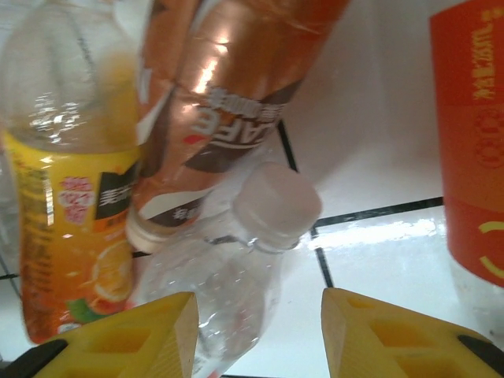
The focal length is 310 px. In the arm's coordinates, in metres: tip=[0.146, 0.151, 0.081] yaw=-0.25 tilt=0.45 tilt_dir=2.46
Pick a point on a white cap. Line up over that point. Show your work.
White cap: at (277, 205)
Going straight down, the gripper lands at: (315, 222)
Error right in the picture ~ -0.005 m
Error up in the picture ~ 0.023 m
Picture right, in the arm's axes = (cos(yaw), sin(yaw)) = (cos(-0.25), sin(-0.25)) = (0.969, -0.247)
Picture up, in the arm's axes = (-sin(yaw), cos(yaw)) = (0.247, 0.969)
Move = error right * picture right + error up * picture up = -0.005 * (0.969, -0.247) + 0.023 * (0.247, 0.969) = (0.001, 0.024) m
Goal = tip + move = (0.146, 0.151) + (0.001, 0.024) = (0.147, 0.175) m
Distance to move = sqrt(0.001**2 + 0.024**2) = 0.024 m
Already lined up (within 0.02 m)? 0.024 >= 0.02, so no
